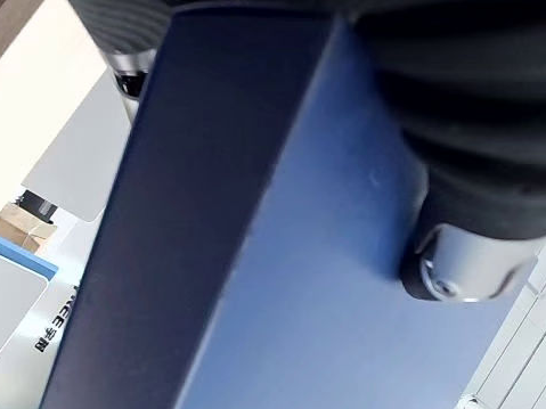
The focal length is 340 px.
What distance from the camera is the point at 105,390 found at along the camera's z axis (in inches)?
3.25

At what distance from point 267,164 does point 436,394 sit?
0.127 m

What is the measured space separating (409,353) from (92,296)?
9.8 centimetres

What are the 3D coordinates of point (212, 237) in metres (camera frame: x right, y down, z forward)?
(-0.012, 0.006, 0.066)

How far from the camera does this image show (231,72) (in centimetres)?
6.5

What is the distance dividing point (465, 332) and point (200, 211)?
11.6cm

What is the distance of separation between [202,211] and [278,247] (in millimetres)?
17

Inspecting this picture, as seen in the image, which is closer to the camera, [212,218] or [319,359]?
[212,218]

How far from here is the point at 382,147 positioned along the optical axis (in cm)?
7.4

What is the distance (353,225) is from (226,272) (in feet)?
0.100

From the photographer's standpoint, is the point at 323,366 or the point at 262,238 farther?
the point at 323,366

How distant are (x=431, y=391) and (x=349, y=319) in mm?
72

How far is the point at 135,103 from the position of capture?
10.4 cm

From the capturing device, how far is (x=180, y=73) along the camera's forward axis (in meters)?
0.070

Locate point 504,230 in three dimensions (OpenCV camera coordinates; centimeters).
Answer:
(5.0, 0.6, 7.5)

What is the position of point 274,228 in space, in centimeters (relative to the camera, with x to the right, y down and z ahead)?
(0.0, 0.5, 6.5)

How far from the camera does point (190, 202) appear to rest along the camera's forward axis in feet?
0.224

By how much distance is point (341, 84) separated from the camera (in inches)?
2.45

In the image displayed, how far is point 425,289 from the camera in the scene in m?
0.094

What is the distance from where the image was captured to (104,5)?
0.072 m
